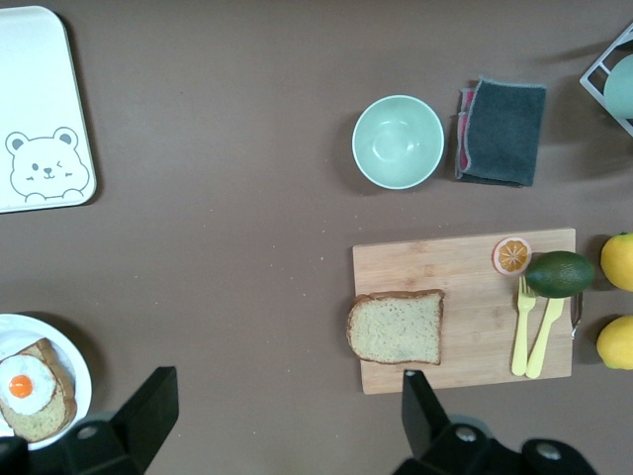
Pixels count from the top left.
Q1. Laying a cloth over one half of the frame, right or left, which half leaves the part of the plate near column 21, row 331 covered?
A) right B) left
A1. B)

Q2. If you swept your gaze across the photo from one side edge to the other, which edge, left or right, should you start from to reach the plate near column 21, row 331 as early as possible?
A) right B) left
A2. B)

